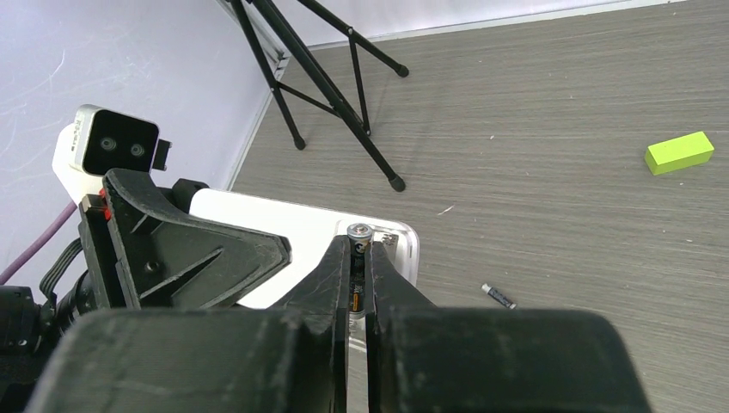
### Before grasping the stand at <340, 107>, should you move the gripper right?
no

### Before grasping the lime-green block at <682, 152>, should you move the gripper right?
yes

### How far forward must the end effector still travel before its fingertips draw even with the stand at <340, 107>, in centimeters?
31cm

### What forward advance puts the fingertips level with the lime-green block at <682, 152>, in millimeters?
210mm

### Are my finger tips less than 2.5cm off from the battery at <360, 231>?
yes

